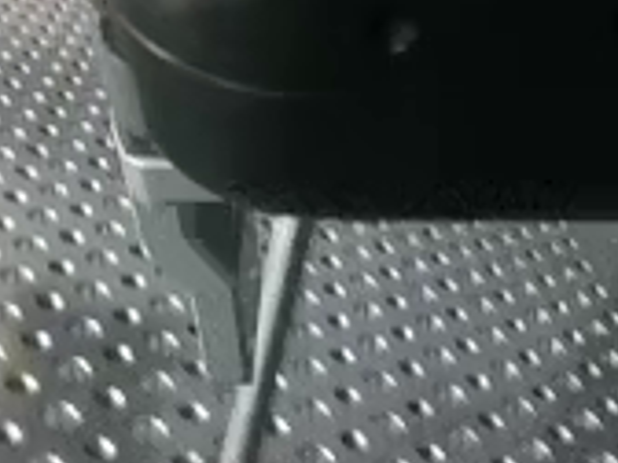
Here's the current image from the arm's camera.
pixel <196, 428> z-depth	10.3 in.
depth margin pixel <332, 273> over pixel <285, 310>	5.4 in.
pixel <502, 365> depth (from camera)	12.9 in.
